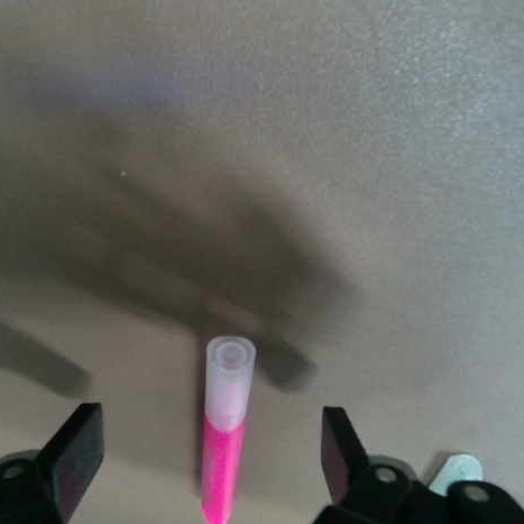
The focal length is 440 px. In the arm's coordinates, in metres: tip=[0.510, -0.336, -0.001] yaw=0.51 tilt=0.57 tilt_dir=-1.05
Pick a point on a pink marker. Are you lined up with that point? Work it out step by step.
Pink marker: pixel (229, 354)
Going straight down, the gripper lands at: (211, 438)
Error right in the image ~ 0.008 m
Error up in the image ~ 0.046 m
Image right, in the arm's axes = (cos(yaw), sin(yaw)) = (cos(0.51), sin(0.51)) = (0.873, 0.488)
Image up, in the arm's axes = (-sin(yaw), cos(yaw)) = (-0.488, 0.873)
Move = error right * image right + error up * image up = 0.008 * (0.873, 0.488) + 0.046 * (-0.488, 0.873) = (-0.015, 0.044) m
Target = tip + move = (0.510, -0.336) + (-0.015, 0.044) = (0.495, -0.292) m
Distance to move = sqrt((-0.015)**2 + 0.044**2) = 0.046 m
Lined up (within 0.02 m)? 0.046 >= 0.02, so no
